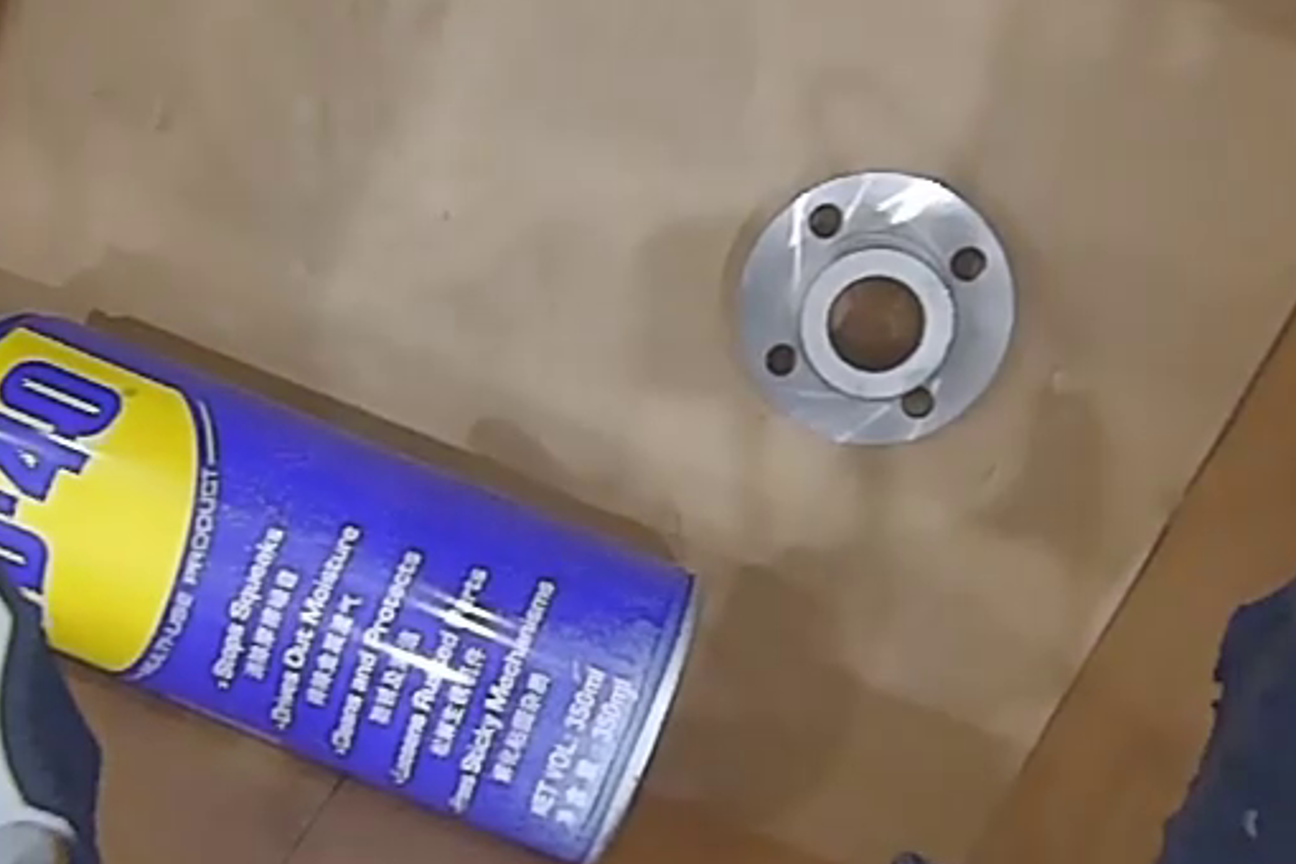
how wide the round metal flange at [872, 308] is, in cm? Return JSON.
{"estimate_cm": 5.7}
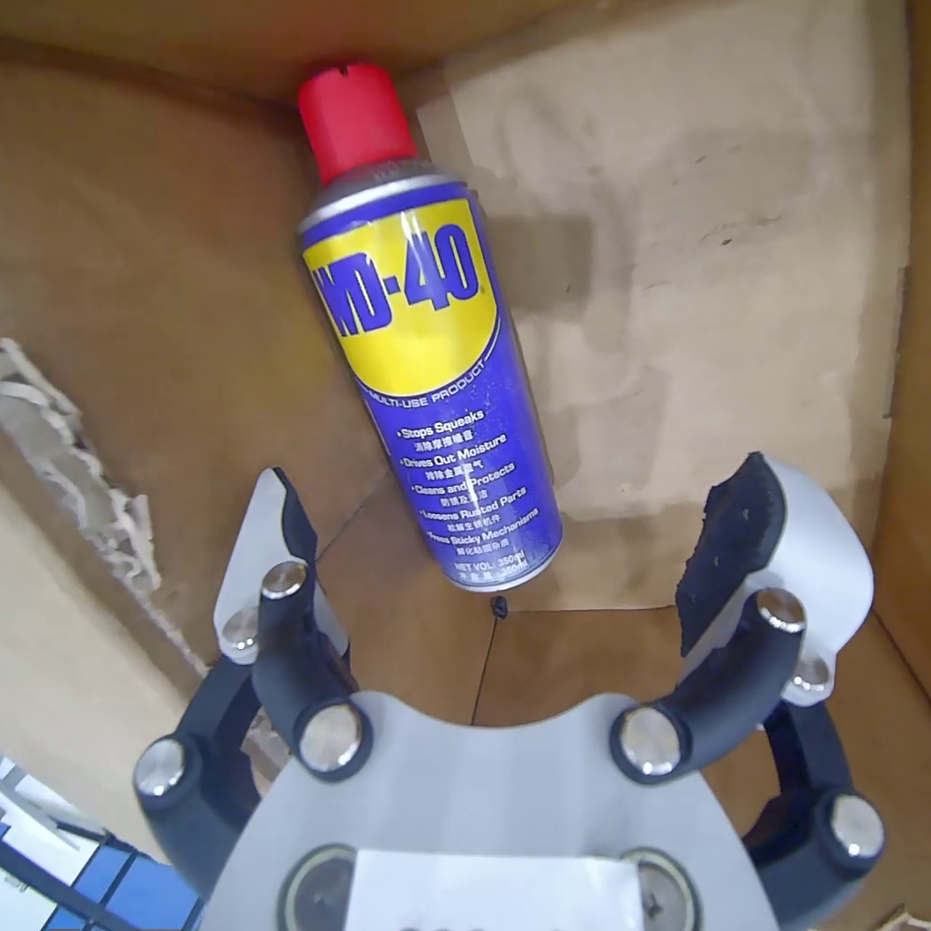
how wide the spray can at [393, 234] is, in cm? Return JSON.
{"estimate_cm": 6.0}
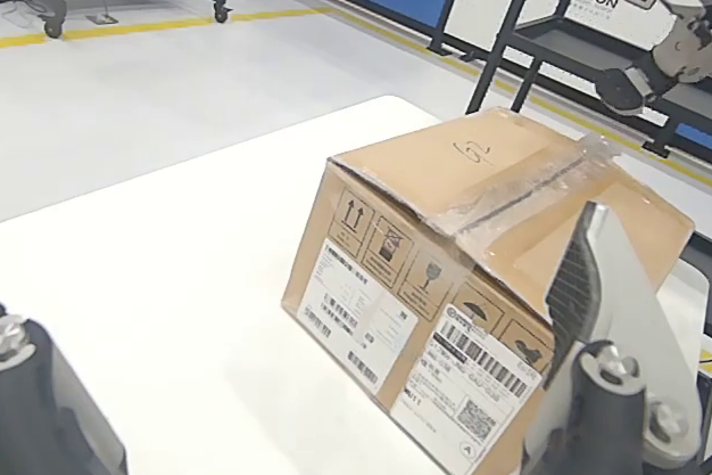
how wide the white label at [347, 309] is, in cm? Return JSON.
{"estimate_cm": 9.8}
